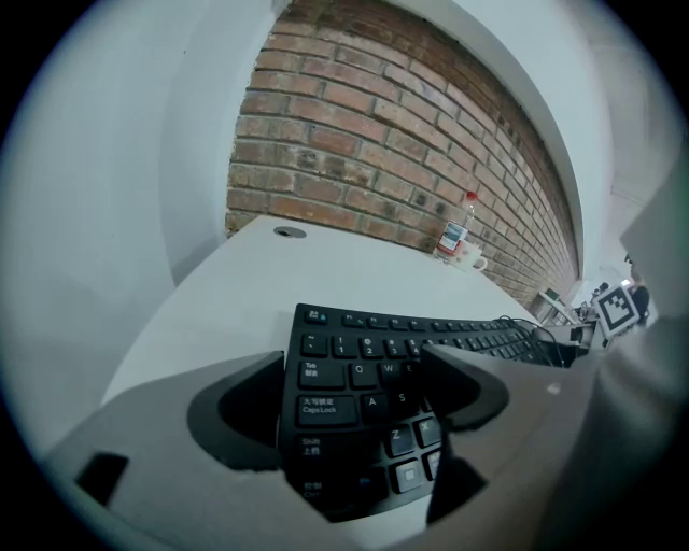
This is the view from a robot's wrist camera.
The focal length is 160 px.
z offset pixel (328, 172) from the keyboard located at (366, 366) (cm)	24.6
estimated depth of pixel (287, 252) (cm)	24.0
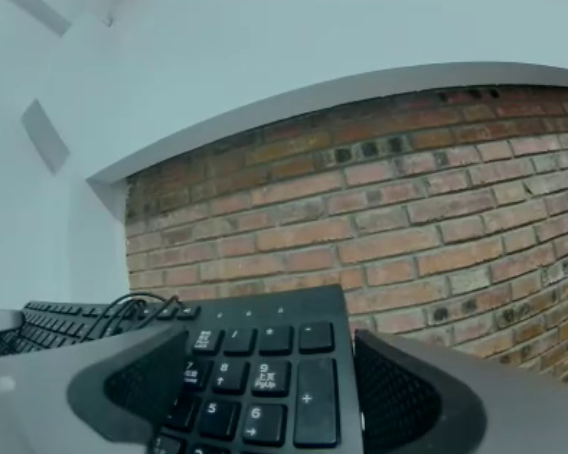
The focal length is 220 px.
z offset pixel (206, 245) from pixel (394, 301) (cm)	11.7
estimated depth of the keyboard located at (255, 412) (cm)	6.7
